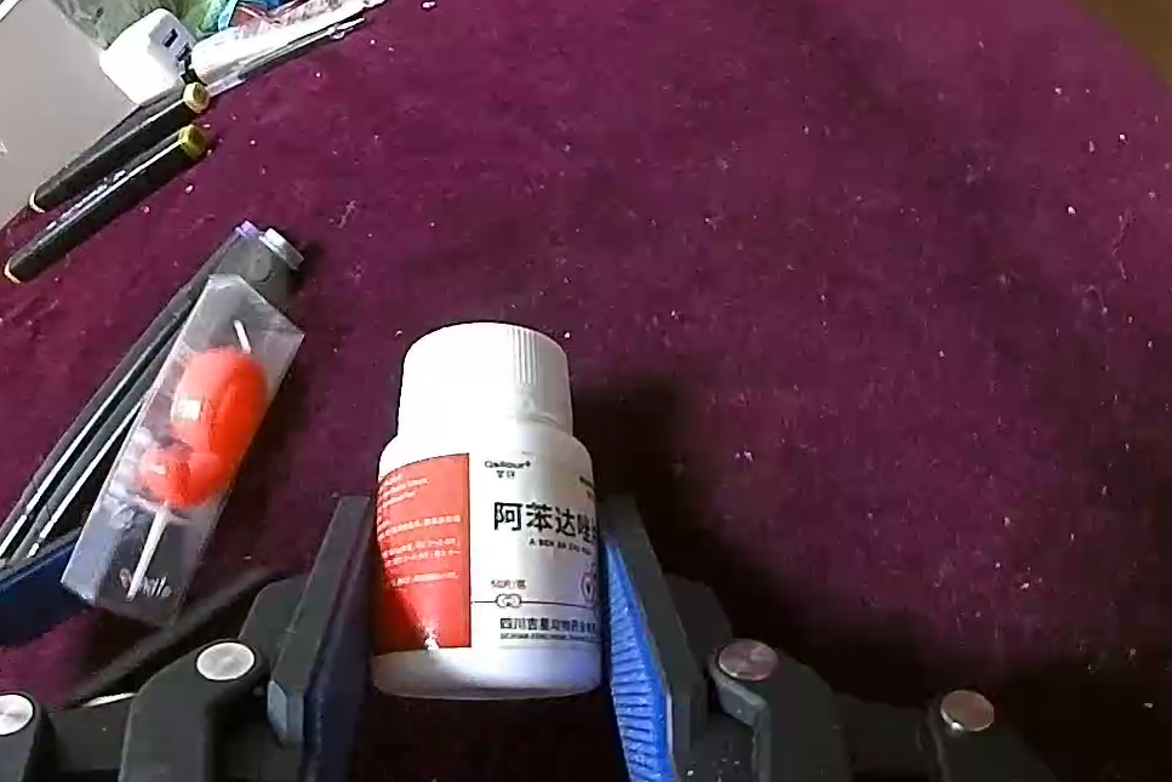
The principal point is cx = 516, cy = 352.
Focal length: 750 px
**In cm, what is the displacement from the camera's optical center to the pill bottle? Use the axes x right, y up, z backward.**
(0.1, -2.6, -10.3)

